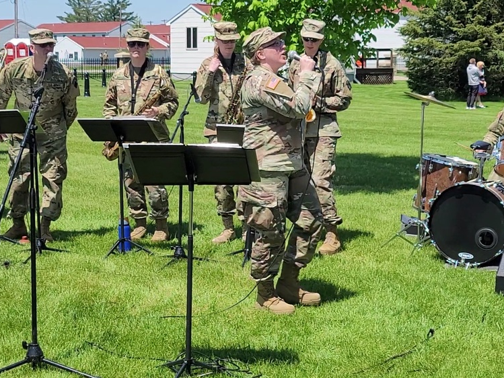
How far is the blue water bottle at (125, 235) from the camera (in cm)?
835.9
